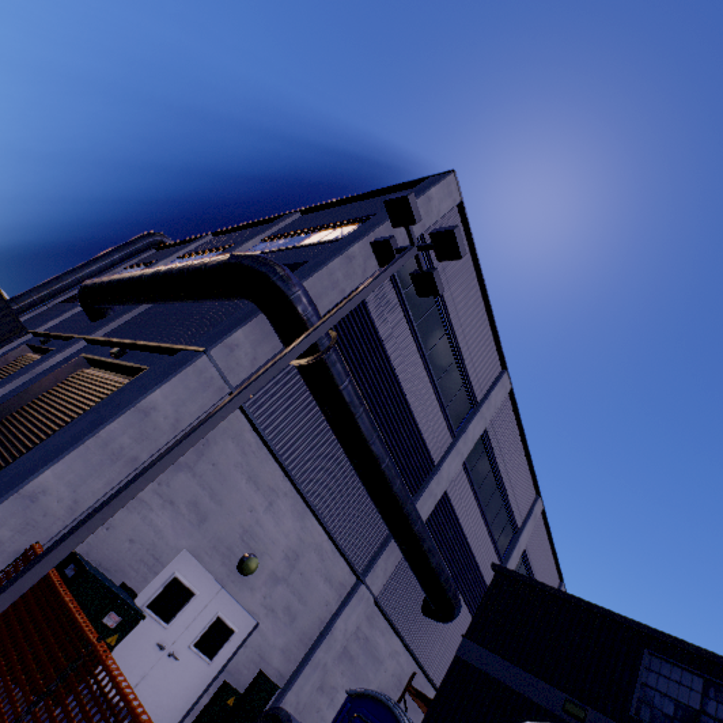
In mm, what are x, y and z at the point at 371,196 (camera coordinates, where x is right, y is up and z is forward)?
(450, 6225, 16609)

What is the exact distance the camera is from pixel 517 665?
10342 mm

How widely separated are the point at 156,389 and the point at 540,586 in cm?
1091

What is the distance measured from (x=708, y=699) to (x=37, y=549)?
1297 centimetres

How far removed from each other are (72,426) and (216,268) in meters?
4.07

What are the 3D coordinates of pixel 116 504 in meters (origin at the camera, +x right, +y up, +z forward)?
(-3.22, -1.90, 5.91)

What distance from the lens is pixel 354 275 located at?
11.2 m

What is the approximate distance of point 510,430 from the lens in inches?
740

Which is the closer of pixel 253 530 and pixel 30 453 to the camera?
pixel 30 453

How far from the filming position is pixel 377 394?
12431 millimetres

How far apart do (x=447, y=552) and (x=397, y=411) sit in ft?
21.4

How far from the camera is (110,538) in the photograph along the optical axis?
7.78m

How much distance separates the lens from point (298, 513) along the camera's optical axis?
10.7m

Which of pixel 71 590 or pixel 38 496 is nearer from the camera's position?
pixel 71 590

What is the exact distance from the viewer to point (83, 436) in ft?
24.1

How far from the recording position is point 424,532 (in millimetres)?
12061

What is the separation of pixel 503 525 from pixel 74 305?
78.9ft

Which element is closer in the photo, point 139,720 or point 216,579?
point 139,720

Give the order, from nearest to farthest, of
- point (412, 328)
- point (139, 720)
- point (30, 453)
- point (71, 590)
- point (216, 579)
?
point (139, 720) → point (71, 590) → point (30, 453) → point (216, 579) → point (412, 328)

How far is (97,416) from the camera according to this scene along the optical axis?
788cm

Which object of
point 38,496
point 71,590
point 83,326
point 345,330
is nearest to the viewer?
point 71,590

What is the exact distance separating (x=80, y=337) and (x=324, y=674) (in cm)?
1231

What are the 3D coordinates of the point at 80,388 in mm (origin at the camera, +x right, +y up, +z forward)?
(-7221, -698, 11711)
